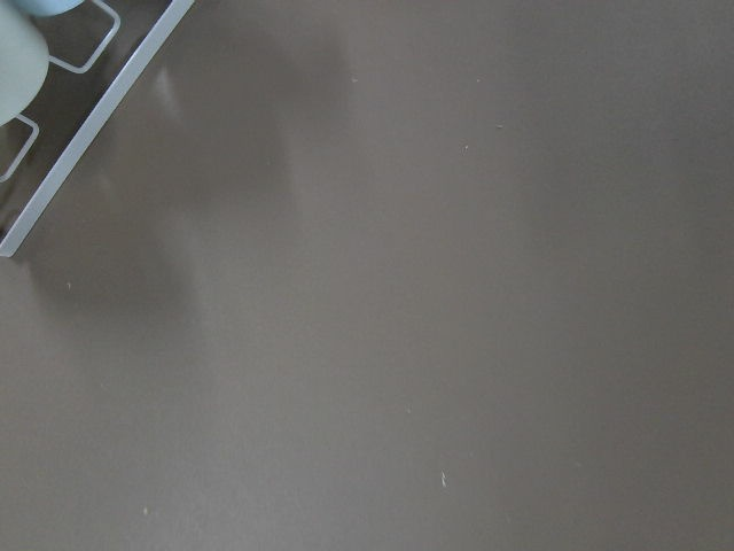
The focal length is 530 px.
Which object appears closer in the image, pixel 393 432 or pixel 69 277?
pixel 393 432

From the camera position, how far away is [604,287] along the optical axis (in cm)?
30.1

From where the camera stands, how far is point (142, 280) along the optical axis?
340 mm

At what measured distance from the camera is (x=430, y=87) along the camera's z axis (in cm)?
31.7

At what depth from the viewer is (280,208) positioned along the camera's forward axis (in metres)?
0.33

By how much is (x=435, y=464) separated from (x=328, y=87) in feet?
0.77

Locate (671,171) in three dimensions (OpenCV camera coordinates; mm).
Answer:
(169, -60, 297)

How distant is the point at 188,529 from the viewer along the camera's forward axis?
333mm

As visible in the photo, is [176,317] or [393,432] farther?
[176,317]

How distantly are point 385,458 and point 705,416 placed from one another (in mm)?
179

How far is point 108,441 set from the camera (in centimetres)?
34.1

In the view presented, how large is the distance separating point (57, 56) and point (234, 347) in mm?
224

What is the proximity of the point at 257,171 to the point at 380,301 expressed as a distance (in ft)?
0.36

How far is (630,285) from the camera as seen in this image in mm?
299

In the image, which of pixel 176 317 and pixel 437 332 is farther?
pixel 176 317

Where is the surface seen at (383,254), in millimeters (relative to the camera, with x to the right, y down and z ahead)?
(10, -15, 319)

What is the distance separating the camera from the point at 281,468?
0.33 metres

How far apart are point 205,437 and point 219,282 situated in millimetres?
97

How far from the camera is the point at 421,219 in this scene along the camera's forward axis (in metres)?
0.32

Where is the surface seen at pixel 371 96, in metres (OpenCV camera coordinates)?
(0.002, -0.109, 0.322)

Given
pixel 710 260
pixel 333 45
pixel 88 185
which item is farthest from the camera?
pixel 88 185

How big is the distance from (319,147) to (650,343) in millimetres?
222

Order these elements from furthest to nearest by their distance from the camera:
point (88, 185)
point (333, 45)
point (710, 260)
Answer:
point (88, 185) → point (333, 45) → point (710, 260)
